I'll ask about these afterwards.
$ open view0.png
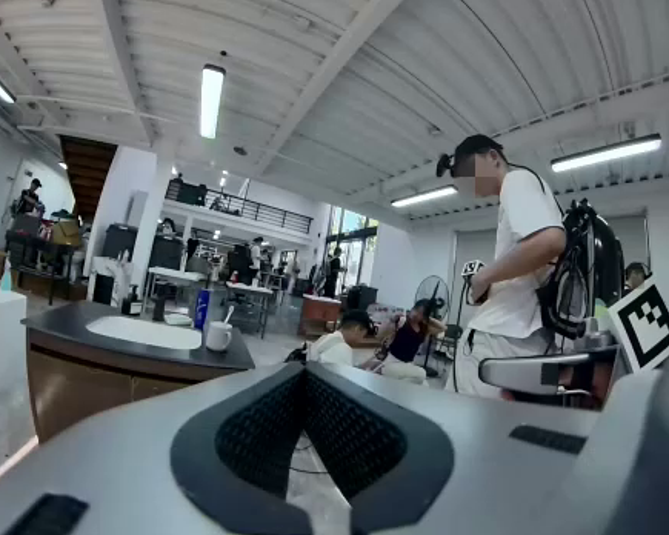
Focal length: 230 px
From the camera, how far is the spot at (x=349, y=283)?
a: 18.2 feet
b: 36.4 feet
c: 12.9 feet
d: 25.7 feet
a: 18.2 feet
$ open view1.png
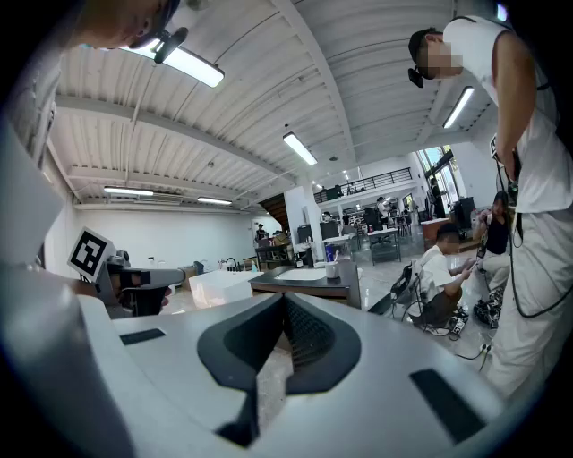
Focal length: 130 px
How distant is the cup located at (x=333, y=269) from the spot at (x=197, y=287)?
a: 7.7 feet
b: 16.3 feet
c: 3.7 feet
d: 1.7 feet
a: 7.7 feet
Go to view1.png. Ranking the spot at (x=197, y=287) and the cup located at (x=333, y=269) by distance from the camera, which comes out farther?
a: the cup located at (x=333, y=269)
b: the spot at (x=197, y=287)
b: the spot at (x=197, y=287)
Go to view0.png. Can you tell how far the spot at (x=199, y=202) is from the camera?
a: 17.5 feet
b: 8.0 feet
a: 17.5 feet
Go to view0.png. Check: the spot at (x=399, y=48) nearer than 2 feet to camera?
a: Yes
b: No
b: No
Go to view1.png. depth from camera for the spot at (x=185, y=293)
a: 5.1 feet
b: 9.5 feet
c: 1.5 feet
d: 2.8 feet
b: 9.5 feet
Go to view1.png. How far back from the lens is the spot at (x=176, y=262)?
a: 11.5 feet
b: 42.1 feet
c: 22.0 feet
a: 11.5 feet
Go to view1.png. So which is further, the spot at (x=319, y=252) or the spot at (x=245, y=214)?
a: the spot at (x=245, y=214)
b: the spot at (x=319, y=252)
a: the spot at (x=245, y=214)
